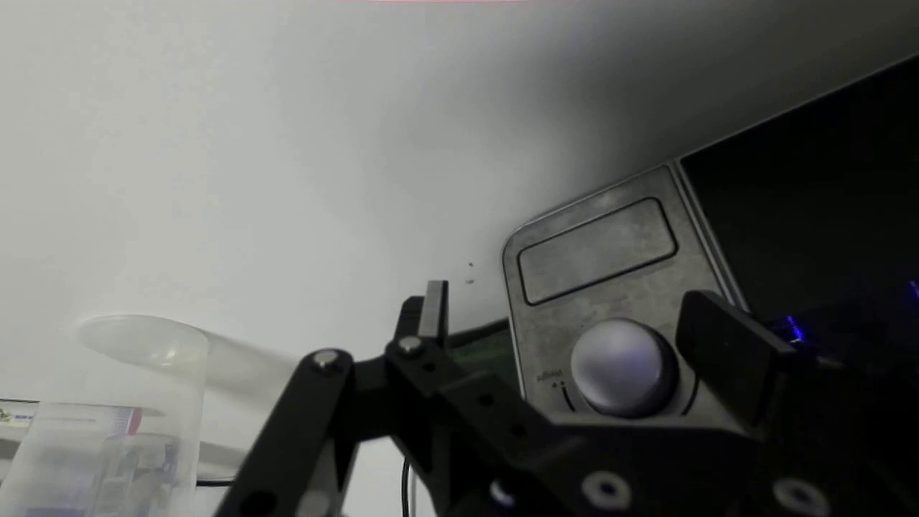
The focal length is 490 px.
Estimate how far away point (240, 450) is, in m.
0.54
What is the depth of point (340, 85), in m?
0.16
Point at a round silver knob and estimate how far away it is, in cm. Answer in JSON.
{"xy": [623, 360], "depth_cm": 15.6}
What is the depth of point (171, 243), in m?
0.23
